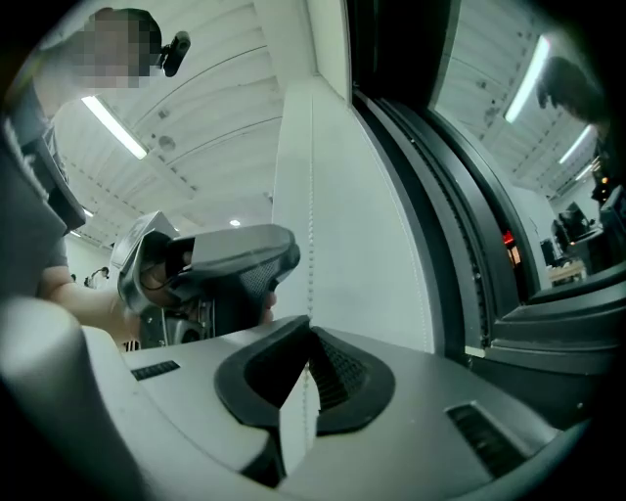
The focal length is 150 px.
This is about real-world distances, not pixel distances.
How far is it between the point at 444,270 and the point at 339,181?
239 mm

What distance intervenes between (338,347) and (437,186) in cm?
24.2

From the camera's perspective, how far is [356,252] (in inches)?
8.95

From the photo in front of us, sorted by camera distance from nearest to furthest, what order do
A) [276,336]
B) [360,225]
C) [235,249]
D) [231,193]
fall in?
1. [276,336]
2. [235,249]
3. [360,225]
4. [231,193]

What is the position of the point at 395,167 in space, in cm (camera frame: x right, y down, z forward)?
(16.1, -15.2, 23.2)

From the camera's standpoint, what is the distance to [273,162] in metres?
1.638

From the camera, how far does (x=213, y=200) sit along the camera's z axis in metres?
1.849

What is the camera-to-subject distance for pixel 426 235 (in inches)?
7.17

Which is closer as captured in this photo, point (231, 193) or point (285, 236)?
point (285, 236)

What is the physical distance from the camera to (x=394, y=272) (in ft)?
0.663

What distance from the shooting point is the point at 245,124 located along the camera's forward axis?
1.130 m

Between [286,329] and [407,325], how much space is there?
0.599 feet

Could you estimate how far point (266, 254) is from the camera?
0.105m

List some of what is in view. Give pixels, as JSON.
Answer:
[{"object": "white beaded pull cord", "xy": [311, 186]}]

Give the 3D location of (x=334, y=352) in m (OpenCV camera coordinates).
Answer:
(0.014, 0.058, 0.072)

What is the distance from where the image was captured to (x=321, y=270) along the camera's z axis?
233mm

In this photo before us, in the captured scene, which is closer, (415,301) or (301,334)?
(301,334)

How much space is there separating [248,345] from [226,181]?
7.524 ft
